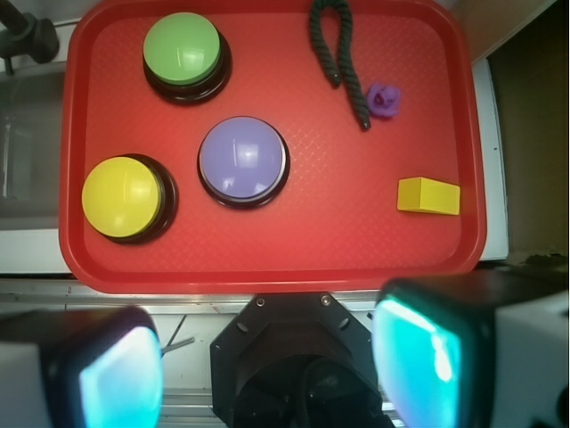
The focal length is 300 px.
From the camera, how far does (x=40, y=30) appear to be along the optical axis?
265 mm

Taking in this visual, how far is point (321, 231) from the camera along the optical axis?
291 mm

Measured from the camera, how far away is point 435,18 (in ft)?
0.970

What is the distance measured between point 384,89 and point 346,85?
0.127 ft

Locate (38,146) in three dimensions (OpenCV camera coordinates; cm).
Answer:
(-24.2, -7.5, 28.9)

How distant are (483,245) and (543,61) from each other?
189mm

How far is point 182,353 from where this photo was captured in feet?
0.927

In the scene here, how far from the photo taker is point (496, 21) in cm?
24.7

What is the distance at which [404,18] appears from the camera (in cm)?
30.4

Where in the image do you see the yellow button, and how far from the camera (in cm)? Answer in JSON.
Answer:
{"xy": [123, 195], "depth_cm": 24.8}

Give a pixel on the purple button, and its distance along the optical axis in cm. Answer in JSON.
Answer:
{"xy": [242, 159], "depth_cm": 25.8}

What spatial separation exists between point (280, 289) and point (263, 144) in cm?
13.3

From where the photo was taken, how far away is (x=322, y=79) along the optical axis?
0.979ft

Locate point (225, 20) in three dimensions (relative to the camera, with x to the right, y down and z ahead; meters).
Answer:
(-0.047, -0.209, 0.299)

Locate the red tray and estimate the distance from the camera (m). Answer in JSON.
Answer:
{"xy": [312, 241], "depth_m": 0.290}

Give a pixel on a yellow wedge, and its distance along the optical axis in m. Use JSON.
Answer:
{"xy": [428, 195], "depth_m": 0.272}

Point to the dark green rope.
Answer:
(343, 59)

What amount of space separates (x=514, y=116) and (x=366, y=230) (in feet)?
0.666

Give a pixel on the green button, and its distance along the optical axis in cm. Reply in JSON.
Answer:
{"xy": [183, 50], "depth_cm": 25.9}

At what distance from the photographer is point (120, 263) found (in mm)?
284
